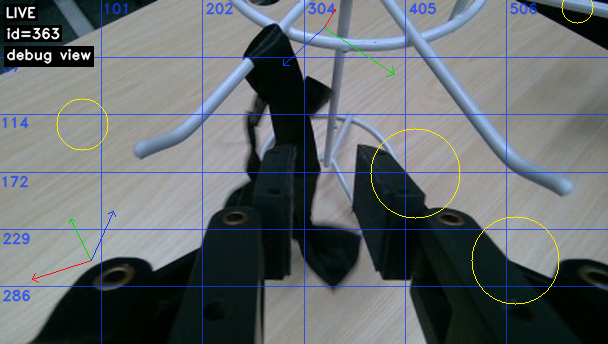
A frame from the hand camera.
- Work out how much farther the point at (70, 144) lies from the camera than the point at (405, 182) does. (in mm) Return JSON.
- {"value_mm": 226}
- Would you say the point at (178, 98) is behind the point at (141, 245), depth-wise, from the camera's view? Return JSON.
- {"value": true}
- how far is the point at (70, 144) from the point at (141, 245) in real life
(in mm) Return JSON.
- {"value_mm": 140}
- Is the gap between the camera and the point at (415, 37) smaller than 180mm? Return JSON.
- {"value": true}
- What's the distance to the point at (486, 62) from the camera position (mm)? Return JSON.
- {"value_mm": 372}
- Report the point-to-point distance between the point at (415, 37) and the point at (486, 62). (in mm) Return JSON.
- {"value_mm": 349}
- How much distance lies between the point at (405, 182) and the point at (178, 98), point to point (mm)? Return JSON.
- {"value_mm": 314}
